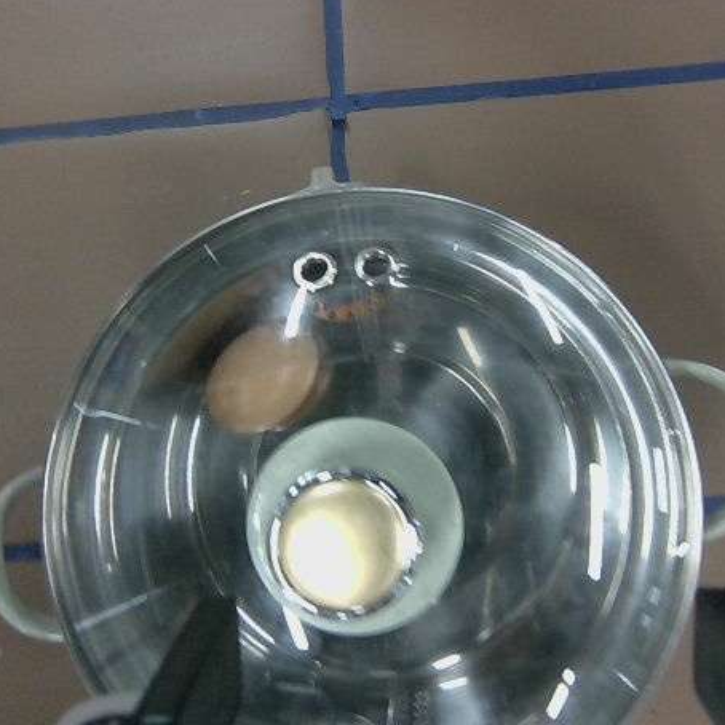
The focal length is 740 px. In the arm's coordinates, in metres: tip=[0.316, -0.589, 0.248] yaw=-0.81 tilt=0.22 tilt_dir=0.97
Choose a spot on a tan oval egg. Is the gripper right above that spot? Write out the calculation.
Tan oval egg: pixel (262, 380)
Going straight down, the gripper lands at: (455, 547)
Gap right in the picture ≈ -0.087 m
Gap up in the picture ≈ 0.061 m
Picture right, in the arm's axes = (cos(yaw), sin(yaw)) = (cos(-0.81), sin(-0.81)) = (0.689, -0.724)
Picture up, in the arm's axes = (-sin(yaw), cos(yaw)) = (0.724, 0.689)
Move = gap right × picture right + gap up × picture up = -0.087 × (0.689, -0.724) + 0.061 × (0.724, 0.689) = (-0.016, 0.105) m
New position = tip + move = (0.316, -0.589) + (-0.016, 0.105) = (0.300, -0.484) m
Distance to move = √((-0.016)² + 0.105²) = 0.106 m
Lined up (within 0.02 m)? 0.106 ≥ 0.02, so no
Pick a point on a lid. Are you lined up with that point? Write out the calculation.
Lid: pixel (332, 457)
Going straight down, the gripper lands at: (455, 547)
Gap right in the picture ≈ -0.036 m
Gap up in the picture ≈ 0.030 m
Picture right, in the arm's axes = (cos(yaw), sin(yaw)) = (cos(-0.81), sin(-0.81)) = (0.689, -0.724)
Picture up, in the arm's axes = (-sin(yaw), cos(yaw)) = (0.724, 0.689)
Move = gap right × picture right + gap up × picture up = -0.036 × (0.689, -0.724) + 0.030 × (0.724, 0.689) = (-0.003, 0.047) m
New position = tip + move = (0.316, -0.589) + (-0.003, 0.047) = (0.313, -0.542) m
Distance to move = √((-0.003)² + 0.047²) = 0.047 m
Lined up (within 0.02 m)? 0.047 ≥ 0.02, so no
